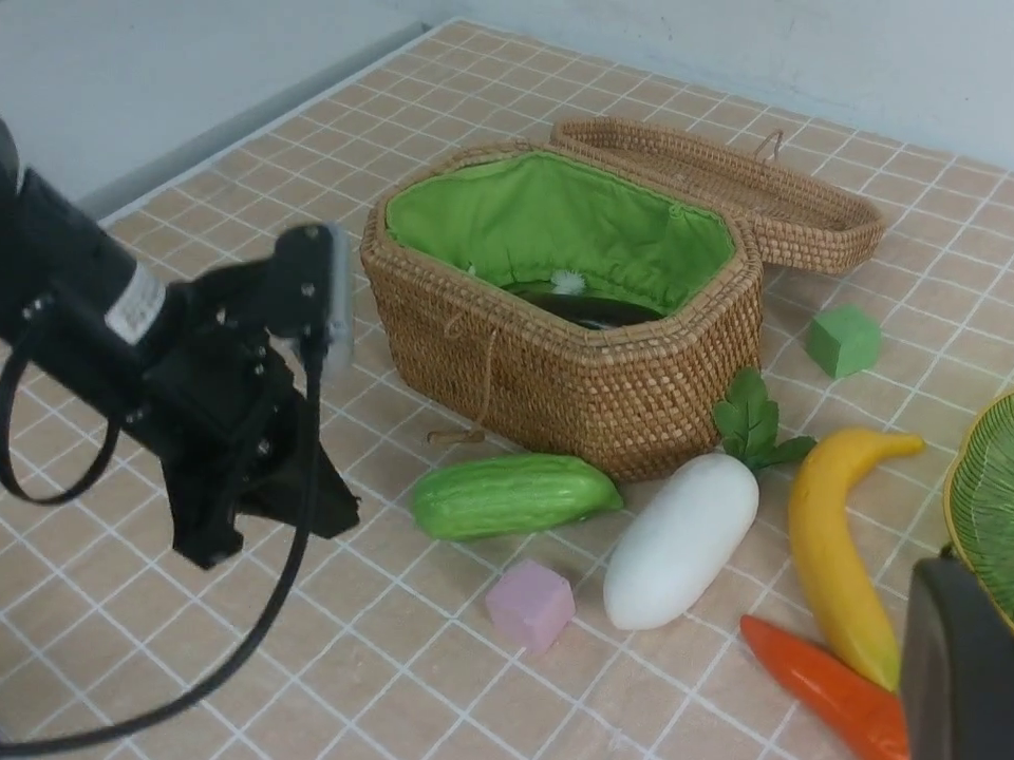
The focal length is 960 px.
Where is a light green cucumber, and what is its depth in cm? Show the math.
Pixel: (508, 494)
Opposite edges: (411, 509), (611, 481)
Span in pixels = sqrt((611 - 411)**2 + (509 - 481)**2) = 202 px
Actual span ~ 12.4 cm
Depth = focal length * actual span / span in pixels = 960 * 12.4 / 202 = 58.9 cm
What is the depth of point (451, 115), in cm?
103.4
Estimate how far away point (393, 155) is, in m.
0.986
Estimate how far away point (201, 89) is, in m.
1.021
